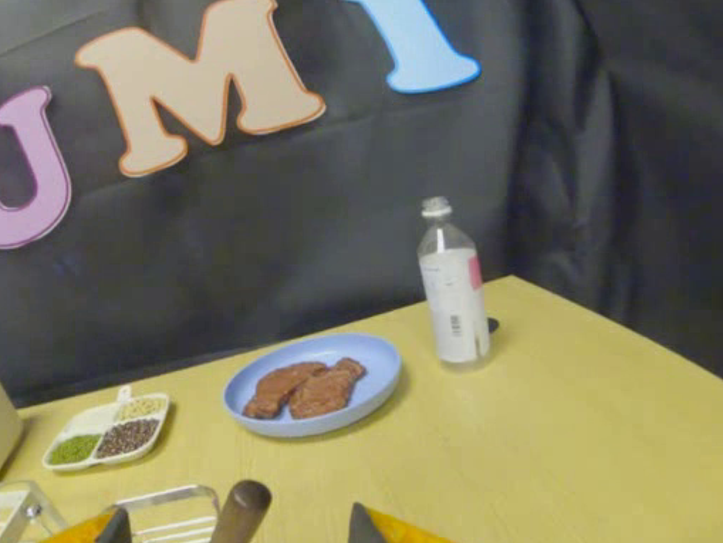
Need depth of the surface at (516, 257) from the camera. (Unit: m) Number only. 0.762
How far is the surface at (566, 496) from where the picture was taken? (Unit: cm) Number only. 27.3
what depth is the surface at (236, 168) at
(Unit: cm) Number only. 70.7
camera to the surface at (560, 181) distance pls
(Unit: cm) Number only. 74.1
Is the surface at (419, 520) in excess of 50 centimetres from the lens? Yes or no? no
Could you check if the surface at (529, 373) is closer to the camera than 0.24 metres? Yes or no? no
